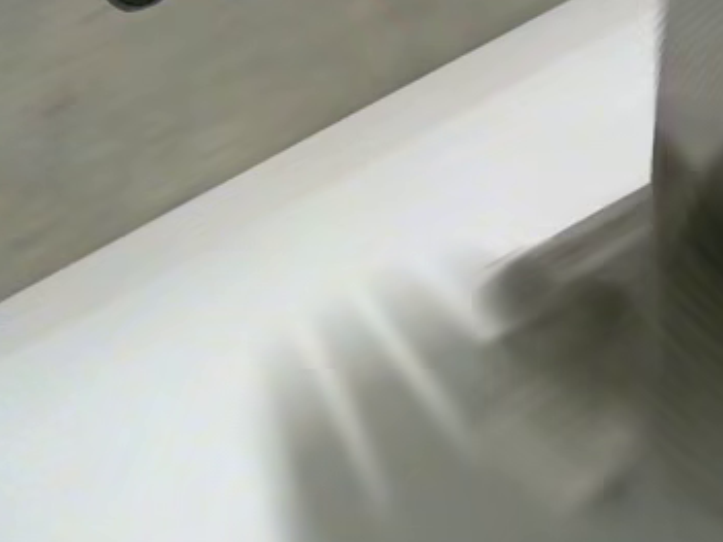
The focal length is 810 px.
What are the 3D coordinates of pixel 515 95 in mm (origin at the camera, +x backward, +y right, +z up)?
(-492, 96, 110)

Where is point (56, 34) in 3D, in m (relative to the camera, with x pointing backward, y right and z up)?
(-0.563, -0.203, 0.160)

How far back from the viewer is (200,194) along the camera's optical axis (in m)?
0.609

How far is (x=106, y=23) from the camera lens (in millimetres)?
568

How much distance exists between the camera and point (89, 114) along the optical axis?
1.913 feet

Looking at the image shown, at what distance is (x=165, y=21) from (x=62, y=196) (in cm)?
14.2

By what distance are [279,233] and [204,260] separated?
0.159ft

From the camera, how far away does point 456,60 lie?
0.627 meters

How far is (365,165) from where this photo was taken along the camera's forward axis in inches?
19.79

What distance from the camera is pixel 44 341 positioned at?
1.574 feet

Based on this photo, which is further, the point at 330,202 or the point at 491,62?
the point at 491,62

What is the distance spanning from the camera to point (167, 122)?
59.6 cm

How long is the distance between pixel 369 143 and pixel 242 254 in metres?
0.128

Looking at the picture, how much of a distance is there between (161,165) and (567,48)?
30.1 cm

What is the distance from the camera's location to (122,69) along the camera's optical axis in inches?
22.79

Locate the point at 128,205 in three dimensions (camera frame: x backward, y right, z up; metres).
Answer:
(-0.606, -0.165, 0.049)

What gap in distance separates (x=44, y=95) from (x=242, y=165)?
0.455 ft

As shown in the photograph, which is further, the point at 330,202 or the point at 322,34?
the point at 322,34

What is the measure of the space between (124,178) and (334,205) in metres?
0.203

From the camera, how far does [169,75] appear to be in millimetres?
587
